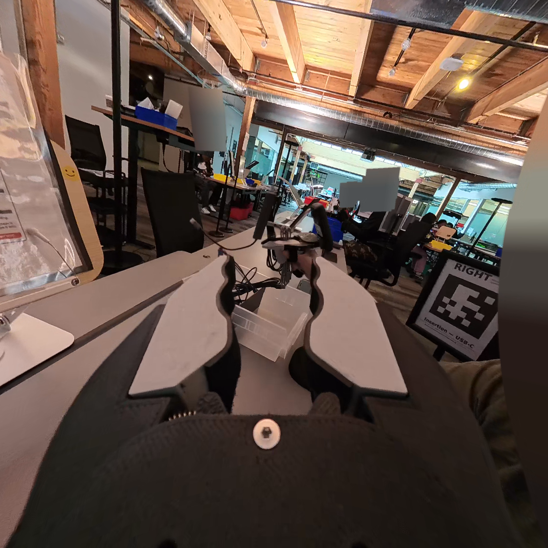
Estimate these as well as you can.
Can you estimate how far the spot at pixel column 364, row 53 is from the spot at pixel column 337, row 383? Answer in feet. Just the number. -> 16.4
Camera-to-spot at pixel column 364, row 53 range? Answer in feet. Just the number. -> 11.4
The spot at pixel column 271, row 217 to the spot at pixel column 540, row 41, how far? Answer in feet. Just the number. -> 15.3
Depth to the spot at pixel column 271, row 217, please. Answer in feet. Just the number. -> 1.7
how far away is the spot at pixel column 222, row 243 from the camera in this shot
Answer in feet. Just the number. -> 4.2
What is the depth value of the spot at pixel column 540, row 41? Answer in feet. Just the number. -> 9.0
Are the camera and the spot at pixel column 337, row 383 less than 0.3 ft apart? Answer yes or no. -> Yes.
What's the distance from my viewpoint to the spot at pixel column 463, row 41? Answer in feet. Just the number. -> 9.0
